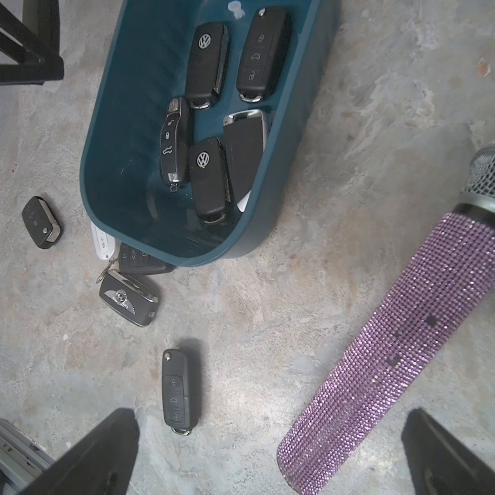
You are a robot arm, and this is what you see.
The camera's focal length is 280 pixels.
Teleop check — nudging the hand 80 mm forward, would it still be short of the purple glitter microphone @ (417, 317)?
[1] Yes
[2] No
[2] No
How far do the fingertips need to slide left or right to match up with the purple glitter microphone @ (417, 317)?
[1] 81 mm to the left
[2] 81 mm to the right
[2] 81 mm to the right
